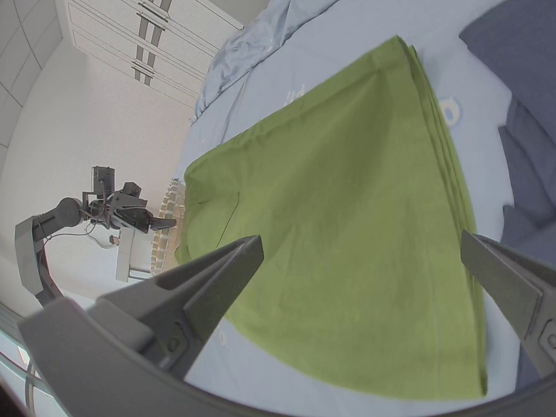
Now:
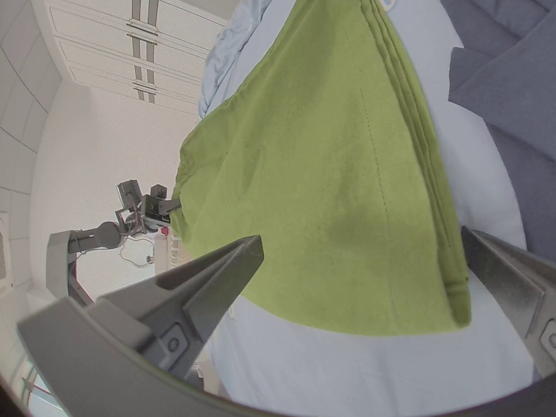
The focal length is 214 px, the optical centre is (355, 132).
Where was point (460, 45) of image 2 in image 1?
[511, 202]
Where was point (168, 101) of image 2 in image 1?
[164, 88]
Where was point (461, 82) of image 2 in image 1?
[507, 238]
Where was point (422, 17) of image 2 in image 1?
[483, 155]
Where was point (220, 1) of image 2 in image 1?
[237, 2]
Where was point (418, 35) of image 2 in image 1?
[477, 173]
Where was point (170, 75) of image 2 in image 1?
[171, 63]
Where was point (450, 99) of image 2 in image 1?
hidden
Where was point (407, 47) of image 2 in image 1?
[465, 181]
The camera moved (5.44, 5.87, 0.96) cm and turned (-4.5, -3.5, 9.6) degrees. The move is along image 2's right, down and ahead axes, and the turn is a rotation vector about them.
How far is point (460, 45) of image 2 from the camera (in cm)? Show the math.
Same point in image 1: (511, 202)
Lens distortion: too large to triangulate
Estimated depth ≈ 9.5 cm
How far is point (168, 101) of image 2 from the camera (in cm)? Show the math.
Same point in image 1: (164, 88)
Lens distortion: too large to triangulate
Estimated depth ≈ 176.9 cm
